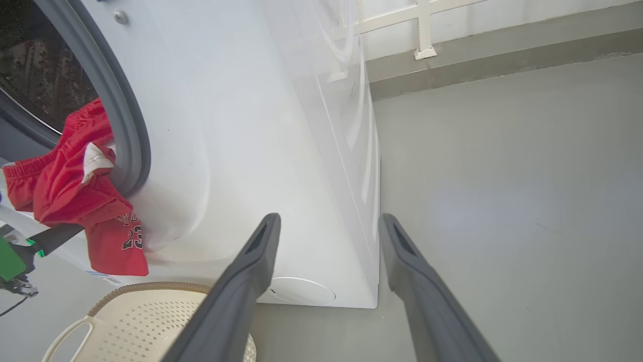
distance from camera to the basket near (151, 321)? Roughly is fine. Looks like 41 cm.
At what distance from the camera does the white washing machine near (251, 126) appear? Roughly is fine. It's 16 cm away.
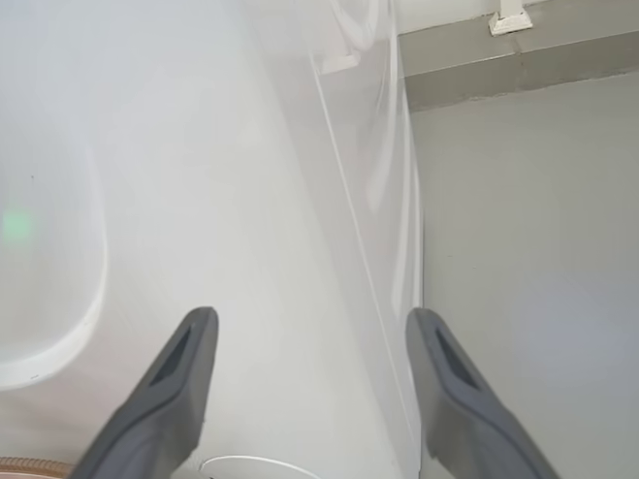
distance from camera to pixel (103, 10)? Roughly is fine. Looks like 13 cm.
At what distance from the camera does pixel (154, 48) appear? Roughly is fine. It's 13 cm away.
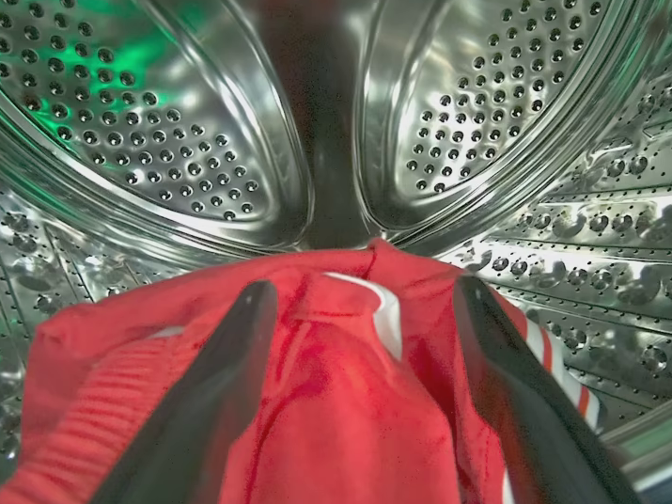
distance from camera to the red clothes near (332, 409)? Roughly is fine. Looks like 12 cm.
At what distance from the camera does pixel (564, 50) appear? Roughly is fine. It's 32 cm away.
